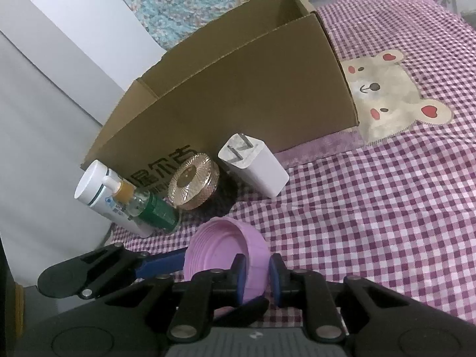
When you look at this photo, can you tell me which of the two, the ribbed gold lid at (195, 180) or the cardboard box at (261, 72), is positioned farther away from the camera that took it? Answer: the ribbed gold lid
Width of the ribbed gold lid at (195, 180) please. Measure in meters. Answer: 0.056m
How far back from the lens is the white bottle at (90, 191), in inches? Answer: 8.7in
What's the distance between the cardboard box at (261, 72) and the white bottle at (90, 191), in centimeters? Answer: 20.9cm
